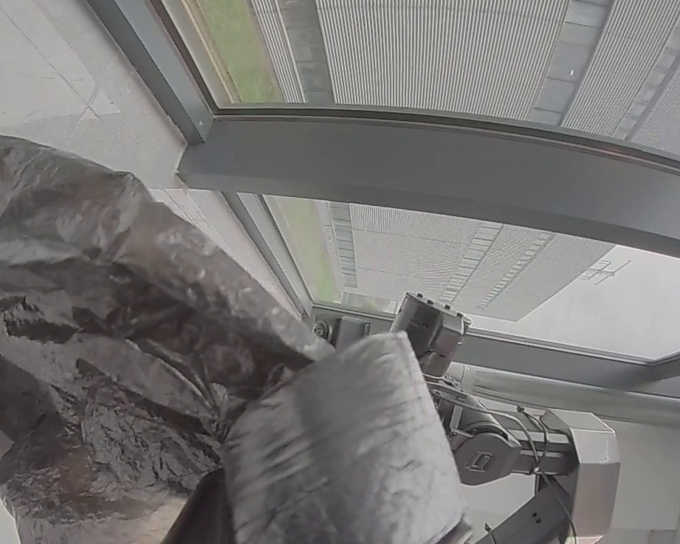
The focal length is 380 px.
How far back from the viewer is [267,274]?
1.401 meters

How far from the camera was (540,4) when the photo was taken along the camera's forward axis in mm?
431

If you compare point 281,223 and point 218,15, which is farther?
point 281,223

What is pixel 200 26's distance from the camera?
52.6cm

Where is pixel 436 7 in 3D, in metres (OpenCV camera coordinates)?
(0.147, -0.351, 0.467)

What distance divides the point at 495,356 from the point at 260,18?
1799 millimetres

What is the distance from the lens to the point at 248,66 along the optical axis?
61.2 centimetres

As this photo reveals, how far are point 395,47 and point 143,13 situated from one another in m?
0.389

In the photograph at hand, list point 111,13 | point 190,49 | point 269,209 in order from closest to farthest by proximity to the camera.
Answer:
point 111,13
point 190,49
point 269,209

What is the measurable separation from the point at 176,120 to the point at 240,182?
171 millimetres

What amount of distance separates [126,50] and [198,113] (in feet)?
0.653

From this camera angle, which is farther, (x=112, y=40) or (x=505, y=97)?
(x=505, y=97)

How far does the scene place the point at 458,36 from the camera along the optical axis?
0.509m

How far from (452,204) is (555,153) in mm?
209

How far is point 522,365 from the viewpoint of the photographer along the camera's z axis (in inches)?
72.65

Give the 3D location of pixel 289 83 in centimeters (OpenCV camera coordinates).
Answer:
(-7.7, -33.6, 64.2)

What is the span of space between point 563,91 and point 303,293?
4.369ft

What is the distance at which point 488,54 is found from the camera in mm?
527

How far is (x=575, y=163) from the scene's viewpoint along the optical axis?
623mm

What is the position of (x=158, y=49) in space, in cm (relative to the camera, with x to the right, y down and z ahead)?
(-27.8, -37.1, 52.6)

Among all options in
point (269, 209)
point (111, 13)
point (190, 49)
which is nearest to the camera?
point (111, 13)

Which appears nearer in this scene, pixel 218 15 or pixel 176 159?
pixel 218 15

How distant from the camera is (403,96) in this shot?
2.105 feet
